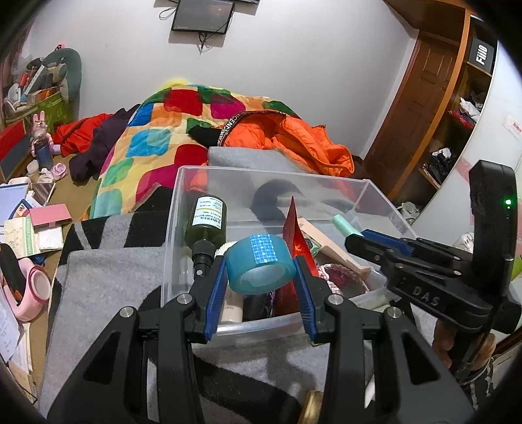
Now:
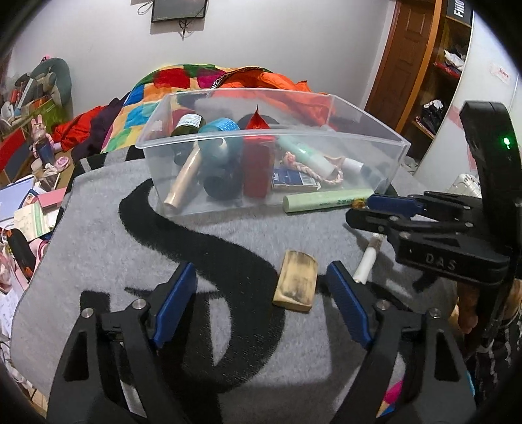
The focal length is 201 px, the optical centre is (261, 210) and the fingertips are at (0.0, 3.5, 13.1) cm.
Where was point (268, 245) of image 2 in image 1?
[293, 381]
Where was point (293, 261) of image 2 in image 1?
[316, 399]
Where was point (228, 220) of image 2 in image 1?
[256, 358]
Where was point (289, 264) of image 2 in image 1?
[312, 403]
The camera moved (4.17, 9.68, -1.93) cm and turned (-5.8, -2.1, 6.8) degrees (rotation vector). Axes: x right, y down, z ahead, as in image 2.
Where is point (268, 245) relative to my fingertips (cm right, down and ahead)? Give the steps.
In image 1: (293, 381)
Lens distortion: too large to triangulate
Depth by eye ~ 14.9 cm
Right of the camera = (x - centre x) * depth / focal length = (268 - 261) * 14.9 / 201 = 0.5 cm
Down from the camera = (y - centre y) * depth / focal length = (245 - 210) * 14.9 / 201 = 2.6 cm
Offset = (right, down, depth) - fingertips = (0.5, 2.6, 14.9) - (0.0, 3.5, 13.1) = (0.5, -0.9, 1.8) cm
Between the fingers? no
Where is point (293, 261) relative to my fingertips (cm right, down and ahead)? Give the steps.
In image 1: (316, 399)
Lens distortion: too large to triangulate
Depth by eye ~ 12.9 cm
Right of the camera = (x - centre x) * depth / focal length = (293 - 261) * 12.9 / 201 = 2.1 cm
Down from the camera = (y - centre y) * depth / focal length = (261 - 210) * 12.9 / 201 = 3.3 cm
Offset = (right, down, depth) - fingertips = (2.1, 3.3, 12.9) - (0.0, 3.5, 13.1) = (2.1, -0.2, -0.2) cm
Between the fingers? maybe
